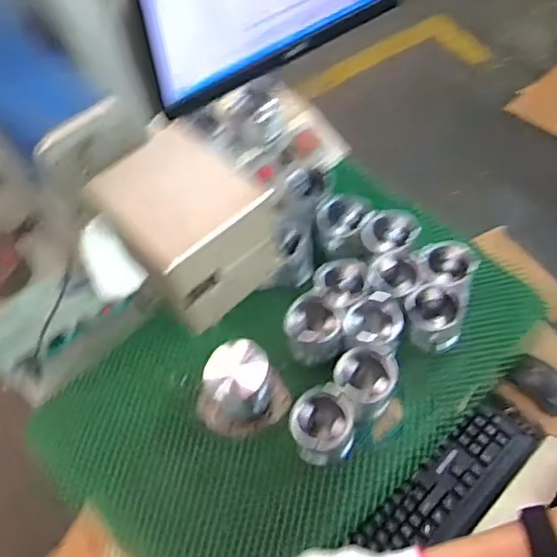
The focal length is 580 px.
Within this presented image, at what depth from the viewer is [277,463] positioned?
745mm

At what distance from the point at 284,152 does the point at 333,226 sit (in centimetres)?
19.9

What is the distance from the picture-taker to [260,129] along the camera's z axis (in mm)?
1035

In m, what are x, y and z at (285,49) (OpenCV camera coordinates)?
(0.012, -0.314, 0.836)

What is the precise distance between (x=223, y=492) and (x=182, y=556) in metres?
0.091

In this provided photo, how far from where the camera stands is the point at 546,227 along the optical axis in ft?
5.263

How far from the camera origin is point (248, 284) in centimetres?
49.3

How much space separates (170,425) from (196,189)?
0.427m

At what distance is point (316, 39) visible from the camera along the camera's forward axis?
874 millimetres

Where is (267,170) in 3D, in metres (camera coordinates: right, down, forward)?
(-0.018, -0.186, 1.039)

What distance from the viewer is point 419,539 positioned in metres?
0.762

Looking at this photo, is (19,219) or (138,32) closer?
(138,32)

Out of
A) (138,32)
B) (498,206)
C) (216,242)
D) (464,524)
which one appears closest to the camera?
(216,242)

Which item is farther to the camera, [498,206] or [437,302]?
[498,206]

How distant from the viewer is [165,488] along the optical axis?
0.746m

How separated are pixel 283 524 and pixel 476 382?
34.6 cm

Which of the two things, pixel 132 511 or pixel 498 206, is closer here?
pixel 132 511

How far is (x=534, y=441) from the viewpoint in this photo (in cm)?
83.5

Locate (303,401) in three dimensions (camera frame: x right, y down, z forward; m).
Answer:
(0.032, 0.156, 0.726)

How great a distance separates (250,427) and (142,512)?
17.8 cm

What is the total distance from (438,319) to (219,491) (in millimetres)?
375

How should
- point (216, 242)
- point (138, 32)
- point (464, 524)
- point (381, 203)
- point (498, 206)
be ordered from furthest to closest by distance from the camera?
1. point (498, 206)
2. point (381, 203)
3. point (464, 524)
4. point (138, 32)
5. point (216, 242)

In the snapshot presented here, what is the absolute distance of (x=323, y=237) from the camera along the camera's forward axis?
3.037 ft
